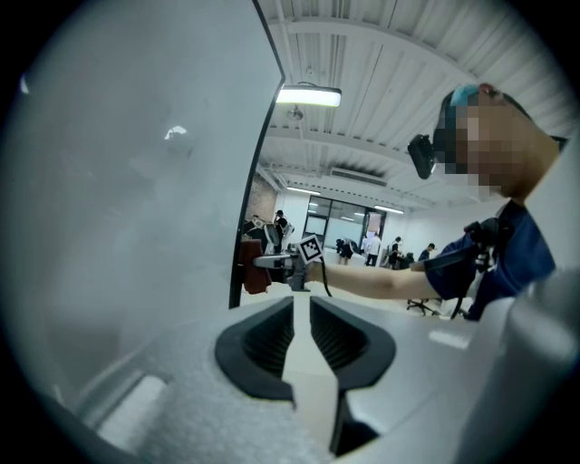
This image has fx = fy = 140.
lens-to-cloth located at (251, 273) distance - 0.4 metres
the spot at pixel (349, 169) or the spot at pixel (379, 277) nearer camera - the spot at pixel (379, 277)
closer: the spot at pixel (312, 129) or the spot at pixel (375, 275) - the spot at pixel (375, 275)
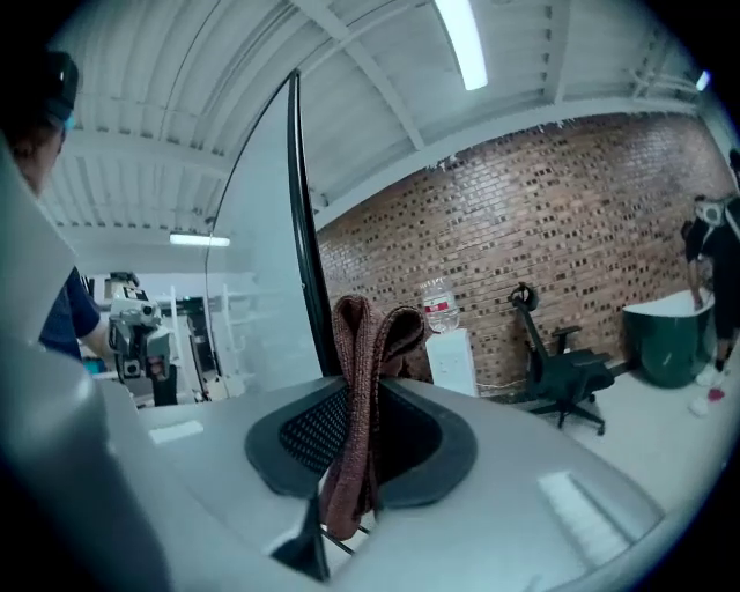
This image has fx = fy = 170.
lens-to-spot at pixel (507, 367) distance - 1.2 metres
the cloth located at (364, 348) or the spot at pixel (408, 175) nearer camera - the cloth located at (364, 348)
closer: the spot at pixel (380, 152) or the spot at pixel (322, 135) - the spot at pixel (322, 135)
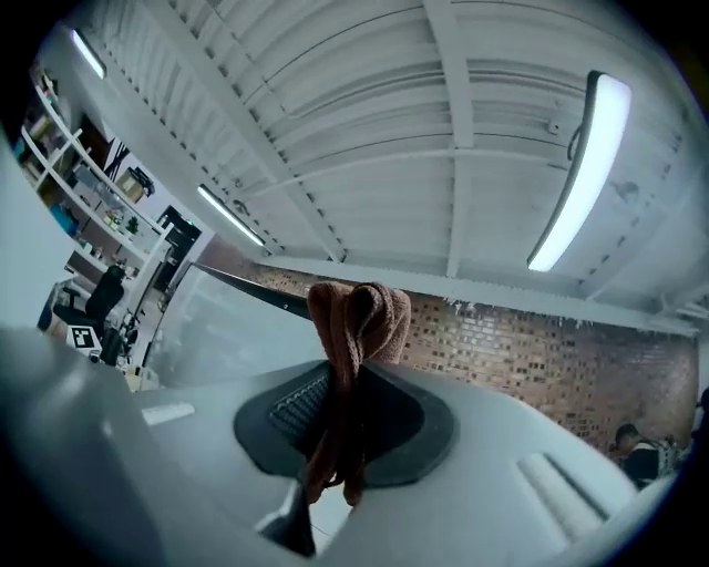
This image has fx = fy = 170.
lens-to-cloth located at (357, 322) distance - 0.1 metres
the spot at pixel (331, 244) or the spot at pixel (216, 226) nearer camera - the spot at pixel (331, 244)
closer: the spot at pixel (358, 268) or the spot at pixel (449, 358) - the spot at pixel (449, 358)
